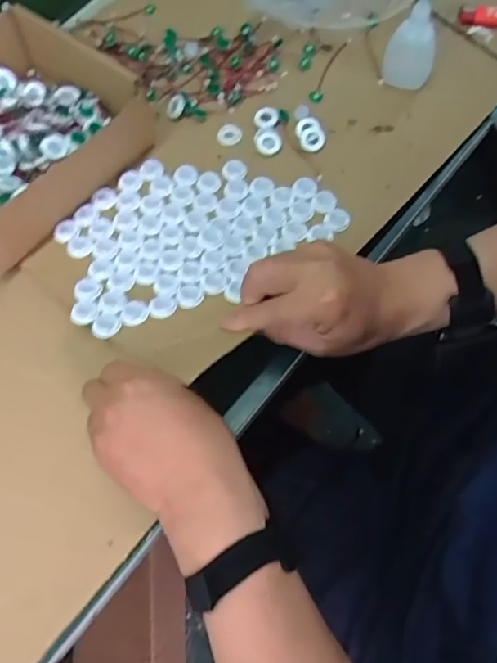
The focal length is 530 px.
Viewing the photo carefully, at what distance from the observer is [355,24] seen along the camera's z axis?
1.828ft

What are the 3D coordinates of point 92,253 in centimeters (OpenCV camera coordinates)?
(-13.7, -6.8, 48.2)

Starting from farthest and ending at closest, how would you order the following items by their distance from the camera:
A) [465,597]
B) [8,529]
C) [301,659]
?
[8,529], [465,597], [301,659]

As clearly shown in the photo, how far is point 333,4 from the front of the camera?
0.56m

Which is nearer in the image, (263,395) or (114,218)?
(263,395)

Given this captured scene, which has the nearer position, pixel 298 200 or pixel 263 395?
pixel 263 395

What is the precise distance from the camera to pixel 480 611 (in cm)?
34.4

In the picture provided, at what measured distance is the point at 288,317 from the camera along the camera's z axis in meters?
0.39

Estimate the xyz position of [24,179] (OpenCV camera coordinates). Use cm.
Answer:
(-20.7, -14.0, 51.1)

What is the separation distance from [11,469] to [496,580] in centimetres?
36.9

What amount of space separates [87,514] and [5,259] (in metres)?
0.23

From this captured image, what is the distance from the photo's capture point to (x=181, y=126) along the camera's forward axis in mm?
544

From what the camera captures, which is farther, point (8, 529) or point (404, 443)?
point (404, 443)

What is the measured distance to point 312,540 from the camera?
20.22 inches

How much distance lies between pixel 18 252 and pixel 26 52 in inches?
8.70

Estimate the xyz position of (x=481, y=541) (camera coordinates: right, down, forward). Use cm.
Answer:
(16.7, 15.0, 37.0)

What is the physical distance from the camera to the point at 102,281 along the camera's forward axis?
1.522 ft

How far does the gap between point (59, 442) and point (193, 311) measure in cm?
15.0

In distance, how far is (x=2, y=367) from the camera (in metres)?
0.45

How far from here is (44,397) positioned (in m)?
0.44

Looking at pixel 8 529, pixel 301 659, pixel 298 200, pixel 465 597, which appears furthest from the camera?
pixel 298 200

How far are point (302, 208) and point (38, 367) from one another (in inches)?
10.64

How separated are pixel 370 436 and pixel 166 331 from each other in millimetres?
327
